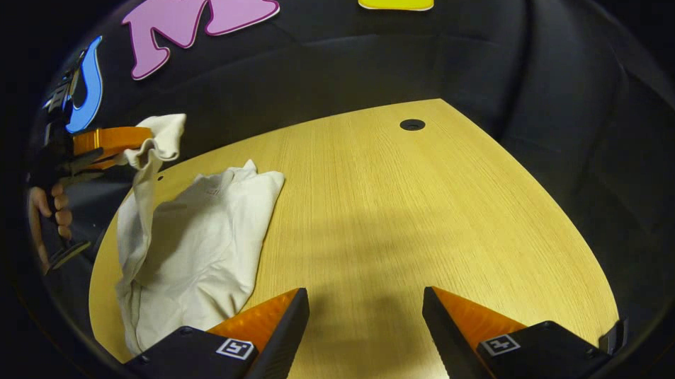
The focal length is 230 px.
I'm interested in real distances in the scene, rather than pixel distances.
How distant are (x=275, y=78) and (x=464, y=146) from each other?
1.395 ft

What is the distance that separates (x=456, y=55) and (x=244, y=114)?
552 mm

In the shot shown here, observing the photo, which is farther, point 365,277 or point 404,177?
point 404,177

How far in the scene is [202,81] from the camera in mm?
389

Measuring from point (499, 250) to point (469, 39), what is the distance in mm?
541

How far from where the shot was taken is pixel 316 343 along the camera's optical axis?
0.183m

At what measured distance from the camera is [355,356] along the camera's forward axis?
0.542ft

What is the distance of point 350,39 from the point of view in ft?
1.250

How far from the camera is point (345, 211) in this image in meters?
0.315

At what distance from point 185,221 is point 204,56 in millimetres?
384

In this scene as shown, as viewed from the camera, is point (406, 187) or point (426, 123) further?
point (426, 123)

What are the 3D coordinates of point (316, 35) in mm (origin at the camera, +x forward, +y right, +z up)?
(361, -53, 358)

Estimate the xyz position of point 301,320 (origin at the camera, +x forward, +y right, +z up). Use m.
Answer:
(0.119, -0.025, -0.093)

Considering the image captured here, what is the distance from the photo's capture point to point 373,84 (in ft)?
1.600

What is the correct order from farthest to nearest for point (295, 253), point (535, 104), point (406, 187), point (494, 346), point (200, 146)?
1. point (200, 146)
2. point (535, 104)
3. point (406, 187)
4. point (295, 253)
5. point (494, 346)

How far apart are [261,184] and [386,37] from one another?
429 millimetres

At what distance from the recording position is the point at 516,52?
13.23 inches

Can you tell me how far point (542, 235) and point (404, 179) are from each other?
23.0 centimetres

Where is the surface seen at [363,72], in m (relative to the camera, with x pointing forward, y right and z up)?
(0.456, 0.054, 0.306)

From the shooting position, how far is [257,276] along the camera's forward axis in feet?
0.851

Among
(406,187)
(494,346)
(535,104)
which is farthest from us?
(535,104)

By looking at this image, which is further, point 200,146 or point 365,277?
point 200,146

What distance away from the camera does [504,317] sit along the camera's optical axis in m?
0.075
